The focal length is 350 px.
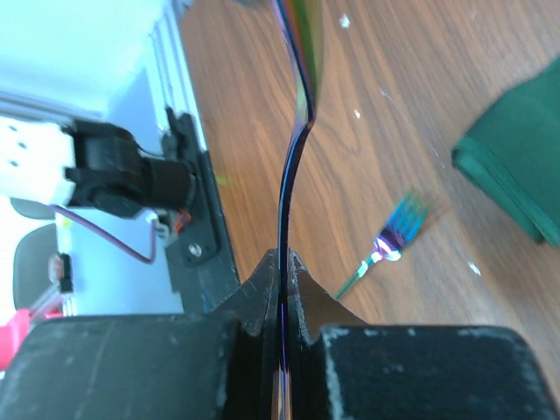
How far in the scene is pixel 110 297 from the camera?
23.39 inches

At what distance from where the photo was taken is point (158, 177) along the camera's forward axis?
0.39 m

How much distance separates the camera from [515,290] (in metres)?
0.21

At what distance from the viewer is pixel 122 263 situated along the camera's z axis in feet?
1.87

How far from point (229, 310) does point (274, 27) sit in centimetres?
36.4

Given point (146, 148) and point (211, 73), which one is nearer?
point (211, 73)

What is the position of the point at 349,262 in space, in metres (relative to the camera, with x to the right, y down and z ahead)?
(0.052, 0.039, 0.288)

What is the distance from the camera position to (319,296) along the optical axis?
3.65 inches

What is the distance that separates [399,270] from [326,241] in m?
0.07

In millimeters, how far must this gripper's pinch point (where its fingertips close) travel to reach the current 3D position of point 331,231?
158

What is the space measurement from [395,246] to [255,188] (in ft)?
0.55

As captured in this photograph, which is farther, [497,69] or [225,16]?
[225,16]

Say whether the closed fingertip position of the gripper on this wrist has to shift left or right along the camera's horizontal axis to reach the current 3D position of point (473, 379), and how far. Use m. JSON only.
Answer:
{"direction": "right", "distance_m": 0.018}

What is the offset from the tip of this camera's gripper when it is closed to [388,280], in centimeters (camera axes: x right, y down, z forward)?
(7.9, 3.2, 11.5)

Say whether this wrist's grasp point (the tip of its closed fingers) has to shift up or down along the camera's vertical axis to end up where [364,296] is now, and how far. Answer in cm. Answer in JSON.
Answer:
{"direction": "down", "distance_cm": 4.7}

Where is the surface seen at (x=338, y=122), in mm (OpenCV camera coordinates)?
(45, -83, 304)

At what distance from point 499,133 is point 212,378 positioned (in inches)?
8.19

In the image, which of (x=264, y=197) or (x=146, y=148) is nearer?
(x=264, y=197)

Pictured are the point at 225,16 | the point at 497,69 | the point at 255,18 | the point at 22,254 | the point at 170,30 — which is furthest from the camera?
the point at 22,254

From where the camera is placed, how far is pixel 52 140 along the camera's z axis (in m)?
0.30

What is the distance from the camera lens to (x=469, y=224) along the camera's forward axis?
22.8cm

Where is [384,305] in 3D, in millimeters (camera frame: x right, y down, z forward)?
(75, 70, 265)

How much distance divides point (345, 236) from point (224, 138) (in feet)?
0.67

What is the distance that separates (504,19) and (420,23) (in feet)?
0.19

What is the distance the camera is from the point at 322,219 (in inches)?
12.18

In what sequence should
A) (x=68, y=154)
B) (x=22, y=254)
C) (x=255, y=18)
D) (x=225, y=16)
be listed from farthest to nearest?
(x=22, y=254)
(x=225, y=16)
(x=255, y=18)
(x=68, y=154)

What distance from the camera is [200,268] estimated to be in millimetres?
421
